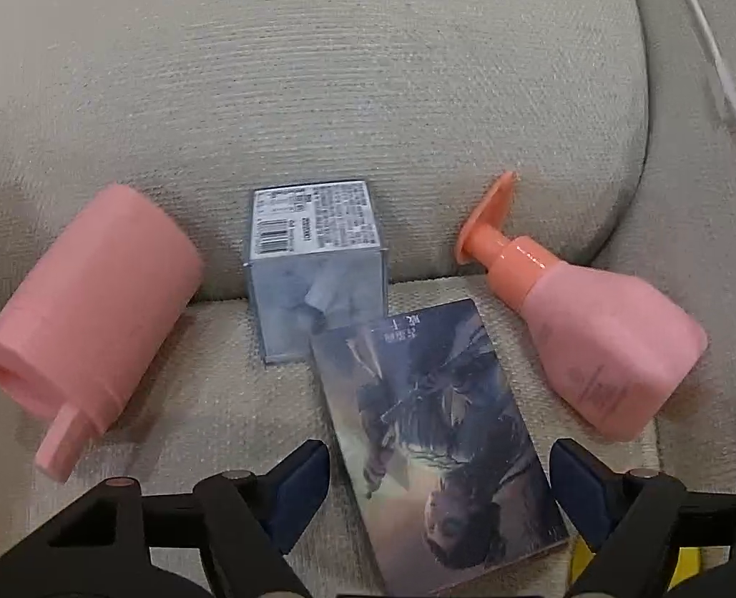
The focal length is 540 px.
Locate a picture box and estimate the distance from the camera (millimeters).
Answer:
[438, 447], 142 millimeters

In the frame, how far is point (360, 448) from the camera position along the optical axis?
14.2cm

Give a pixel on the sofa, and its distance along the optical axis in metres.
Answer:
[309,61], 0.189 metres

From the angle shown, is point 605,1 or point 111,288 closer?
point 111,288

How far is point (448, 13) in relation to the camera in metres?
0.192

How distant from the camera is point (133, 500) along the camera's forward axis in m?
0.083

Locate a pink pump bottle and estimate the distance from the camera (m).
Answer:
[602, 340], 0.168 m

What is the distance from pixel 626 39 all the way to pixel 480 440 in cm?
18.7

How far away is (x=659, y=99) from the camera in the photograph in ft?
0.659

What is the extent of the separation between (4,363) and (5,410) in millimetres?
62

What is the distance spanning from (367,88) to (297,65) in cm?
2.8

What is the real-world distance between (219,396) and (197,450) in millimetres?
21

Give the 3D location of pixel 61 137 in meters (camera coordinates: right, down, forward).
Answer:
(-0.126, -0.066, 0.184)

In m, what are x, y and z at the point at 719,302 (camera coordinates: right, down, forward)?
(0.127, 0.000, 0.164)

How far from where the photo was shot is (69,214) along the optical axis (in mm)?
197

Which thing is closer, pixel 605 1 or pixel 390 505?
pixel 390 505

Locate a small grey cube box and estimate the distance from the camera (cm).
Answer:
(316, 275), 17.3 cm

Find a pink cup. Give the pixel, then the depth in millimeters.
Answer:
[94, 311], 142 millimeters

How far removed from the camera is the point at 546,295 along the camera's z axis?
0.610 ft

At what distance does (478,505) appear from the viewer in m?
0.135

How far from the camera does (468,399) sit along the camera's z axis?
0.486ft

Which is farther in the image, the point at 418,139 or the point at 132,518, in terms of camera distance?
the point at 418,139
